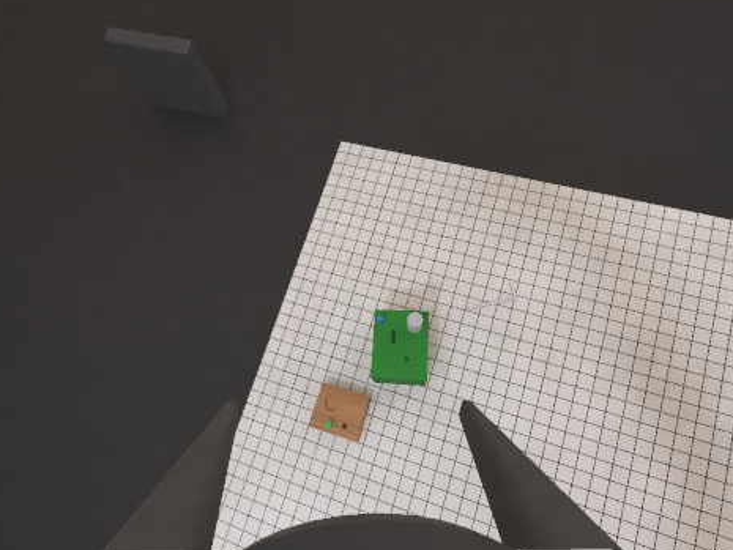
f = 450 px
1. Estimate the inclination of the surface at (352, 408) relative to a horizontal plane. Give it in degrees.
0 degrees
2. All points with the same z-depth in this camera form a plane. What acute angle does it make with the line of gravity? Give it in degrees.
71 degrees
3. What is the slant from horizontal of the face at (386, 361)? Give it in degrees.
0 degrees
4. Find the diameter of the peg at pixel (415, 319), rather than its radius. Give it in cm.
1.7 centimeters
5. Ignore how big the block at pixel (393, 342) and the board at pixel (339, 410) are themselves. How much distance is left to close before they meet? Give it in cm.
2.0 centimeters
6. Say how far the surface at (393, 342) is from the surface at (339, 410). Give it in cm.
11.2 centimeters
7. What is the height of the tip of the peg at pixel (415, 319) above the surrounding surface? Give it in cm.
3.3 centimeters
